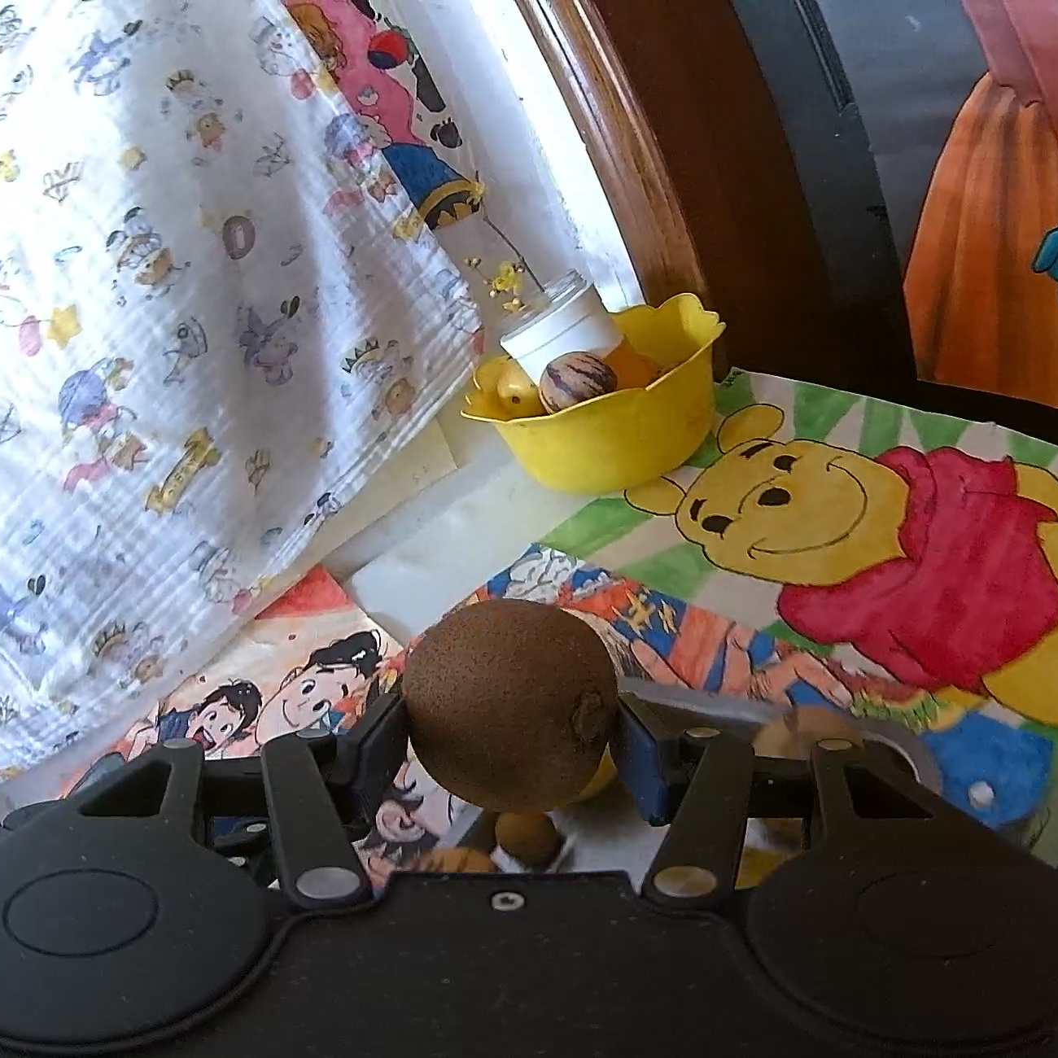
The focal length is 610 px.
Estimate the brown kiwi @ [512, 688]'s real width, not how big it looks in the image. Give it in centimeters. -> I'd estimate 4.5 centimeters.
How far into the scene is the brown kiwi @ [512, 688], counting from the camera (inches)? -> Looks like 4.7 inches.
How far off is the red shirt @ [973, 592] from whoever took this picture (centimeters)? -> Its depth is about 25.5 centimeters.
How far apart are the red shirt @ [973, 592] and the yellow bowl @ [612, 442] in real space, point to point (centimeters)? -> I get 25.3 centimeters.
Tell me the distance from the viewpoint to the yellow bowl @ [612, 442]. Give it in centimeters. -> Maybe 40.6 centimeters.
